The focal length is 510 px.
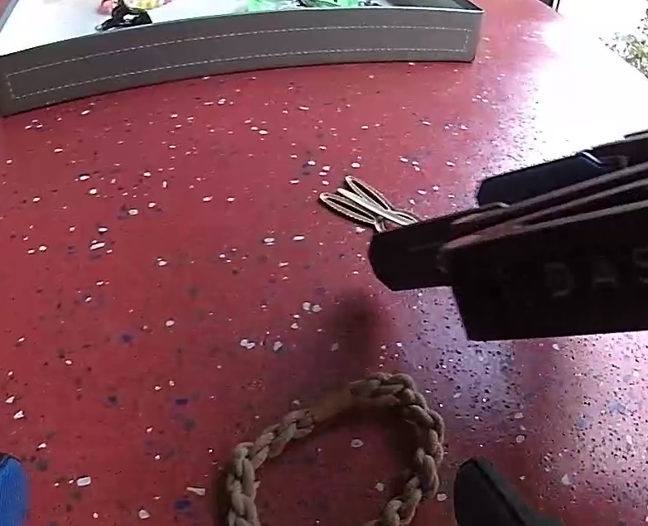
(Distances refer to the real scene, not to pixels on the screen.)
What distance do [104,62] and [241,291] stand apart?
6.15 inches

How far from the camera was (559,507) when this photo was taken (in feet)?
0.405

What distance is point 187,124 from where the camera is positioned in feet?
0.746

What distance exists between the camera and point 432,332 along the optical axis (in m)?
0.160

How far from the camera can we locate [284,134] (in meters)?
0.227

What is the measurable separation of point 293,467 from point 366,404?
1.04 inches

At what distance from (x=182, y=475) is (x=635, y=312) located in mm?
111

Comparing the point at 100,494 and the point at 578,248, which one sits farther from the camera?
the point at 100,494

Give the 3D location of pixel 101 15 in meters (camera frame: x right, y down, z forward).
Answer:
(-0.156, -0.189, 0.322)

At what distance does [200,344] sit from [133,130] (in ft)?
0.411

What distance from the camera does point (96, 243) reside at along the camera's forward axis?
0.172 meters

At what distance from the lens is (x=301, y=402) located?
0.139m

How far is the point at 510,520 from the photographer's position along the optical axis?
0.084 metres

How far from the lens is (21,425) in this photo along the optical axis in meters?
0.123

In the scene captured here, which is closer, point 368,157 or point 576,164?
point 576,164

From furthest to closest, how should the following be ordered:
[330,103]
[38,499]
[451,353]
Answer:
[330,103], [451,353], [38,499]

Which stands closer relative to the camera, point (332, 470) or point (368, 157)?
point (332, 470)

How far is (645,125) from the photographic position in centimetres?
29.1

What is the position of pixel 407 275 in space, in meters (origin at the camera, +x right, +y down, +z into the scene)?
(0.025, 0.004, 0.154)

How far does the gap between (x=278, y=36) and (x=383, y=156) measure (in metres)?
0.095

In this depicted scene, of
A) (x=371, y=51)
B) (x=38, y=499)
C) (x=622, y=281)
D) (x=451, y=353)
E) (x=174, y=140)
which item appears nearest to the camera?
(x=622, y=281)

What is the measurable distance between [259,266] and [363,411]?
6.2 cm

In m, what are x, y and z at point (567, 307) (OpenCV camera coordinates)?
(0.041, 0.007, 0.079)
